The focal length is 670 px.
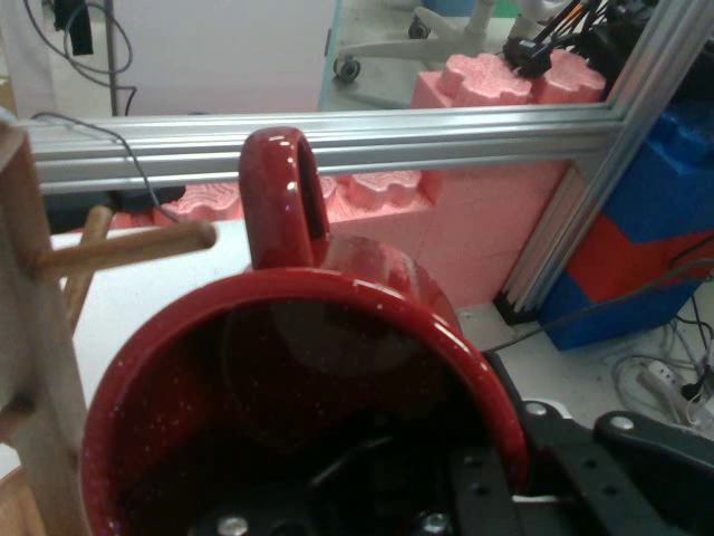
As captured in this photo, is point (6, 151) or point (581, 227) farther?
point (581, 227)

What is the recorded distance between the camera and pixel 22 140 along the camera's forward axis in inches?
7.39

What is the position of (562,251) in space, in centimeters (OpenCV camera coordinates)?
(38.5, -2.9, 127.4)

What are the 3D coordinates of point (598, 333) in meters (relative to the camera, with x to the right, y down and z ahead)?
(0.494, 0.136, 1.394)

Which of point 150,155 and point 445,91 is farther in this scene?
point 445,91

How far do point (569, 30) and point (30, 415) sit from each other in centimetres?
115.9

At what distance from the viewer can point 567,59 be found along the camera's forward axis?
1151 mm

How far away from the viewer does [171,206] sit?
93.5 cm

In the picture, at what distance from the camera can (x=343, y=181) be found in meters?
1.08

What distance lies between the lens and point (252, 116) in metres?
0.85

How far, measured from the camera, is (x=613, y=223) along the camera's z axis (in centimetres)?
119.2

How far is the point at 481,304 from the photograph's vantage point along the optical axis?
1.44 metres

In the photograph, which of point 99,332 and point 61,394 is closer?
point 61,394

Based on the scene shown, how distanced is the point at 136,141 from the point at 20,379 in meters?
0.57

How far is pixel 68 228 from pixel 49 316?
711mm

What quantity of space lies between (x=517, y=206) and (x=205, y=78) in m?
0.58

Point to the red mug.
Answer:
(301, 391)

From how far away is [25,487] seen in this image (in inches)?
16.74
